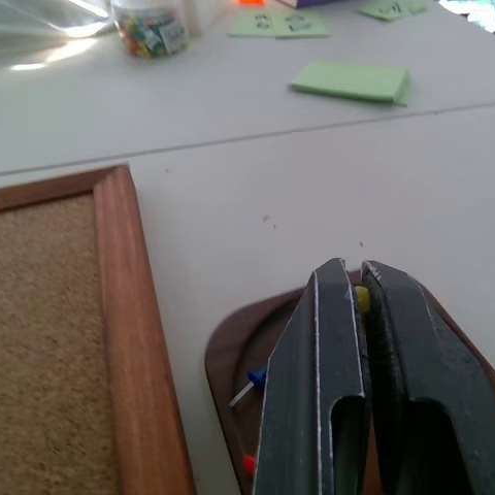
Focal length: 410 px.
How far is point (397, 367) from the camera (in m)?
0.061
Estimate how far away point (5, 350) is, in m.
0.142
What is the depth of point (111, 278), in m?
0.164
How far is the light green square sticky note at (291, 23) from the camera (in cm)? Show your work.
Physical size ≈ 5.5 cm
Edges: (273, 23), (323, 23)
Apparent size = 323 - 273 = 50 px
Distance from the camera = focal length × physical size / apparent size = 410 × 5.5 / 50 = 45.1 cm
